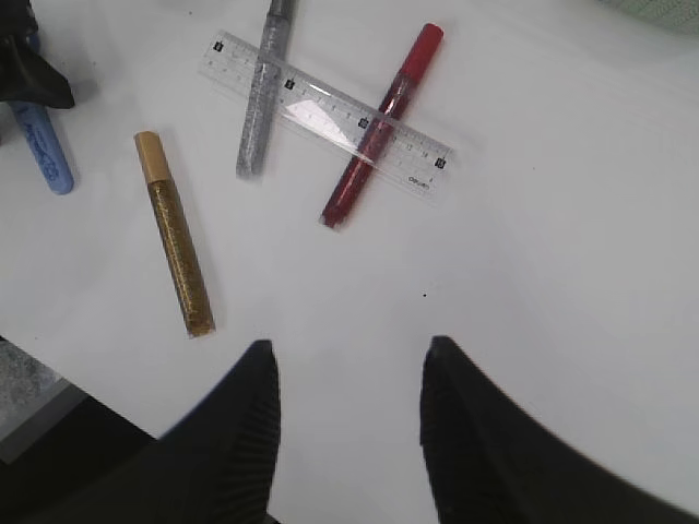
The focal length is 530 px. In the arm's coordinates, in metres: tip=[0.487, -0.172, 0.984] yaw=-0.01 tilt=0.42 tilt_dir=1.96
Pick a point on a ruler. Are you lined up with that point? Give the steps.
Ruler: at (413, 163)
Spot straight below the gripper: (397, 270)
Error right in the image ≈ 0.009 m
Error up in the image ≈ 0.062 m
Image right, in the arm's axes = (cos(yaw), sin(yaw)) = (cos(-0.01), sin(-0.01)) = (1.000, -0.010)
Image up, in the arm's axes = (-sin(yaw), cos(yaw)) = (0.010, 1.000)
Move = error right × image right + error up × image up = 0.009 × (1.000, -0.010) + 0.062 × (0.010, 1.000) = (0.010, 0.062) m
Goal = tip + move = (0.487, -0.172) + (0.010, 0.062) = (0.497, -0.110) m
Length of the move = √(0.010² + 0.062²) = 0.063 m
Lined up (within 0.02 m)? 0.063 ≥ 0.02, so no
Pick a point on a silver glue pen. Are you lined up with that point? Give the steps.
Silver glue pen: at (277, 26)
Spot straight below the gripper: (397, 270)
Error right in the image ≈ -0.070 m
Error up in the image ≈ 0.145 m
Image right, in the arm's axes = (cos(yaw), sin(yaw)) = (cos(-0.01), sin(-0.01)) = (1.000, -0.010)
Image up, in the arm's axes = (-sin(yaw), cos(yaw)) = (0.010, 1.000)
Move = error right × image right + error up × image up = -0.070 × (1.000, -0.010) + 0.145 × (0.010, 1.000) = (-0.069, 0.146) m
Goal = tip + move = (0.487, -0.172) + (-0.069, 0.146) = (0.418, -0.026) m
Length of the move = √((-0.069)² + 0.146²) = 0.161 m
Lined up (within 0.02 m)? 0.161 ≥ 0.02, so no
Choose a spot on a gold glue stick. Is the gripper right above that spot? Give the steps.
Gold glue stick: at (166, 202)
Spot straight below the gripper: (397, 270)
Error right in the image ≈ -0.140 m
Error up in the image ≈ 0.042 m
Image right, in the arm's axes = (cos(yaw), sin(yaw)) = (cos(-0.01), sin(-0.01)) = (1.000, -0.010)
Image up, in the arm's axes = (-sin(yaw), cos(yaw)) = (0.010, 1.000)
Move = error right × image right + error up × image up = -0.140 × (1.000, -0.010) + 0.042 × (0.010, 1.000) = (-0.140, 0.043) m
Goal = tip + move = (0.487, -0.172) + (-0.140, 0.043) = (0.347, -0.129) m
Length of the move = √((-0.140)² + 0.043²) = 0.146 m
Lined up (within 0.02 m)? 0.146 ≥ 0.02, so no
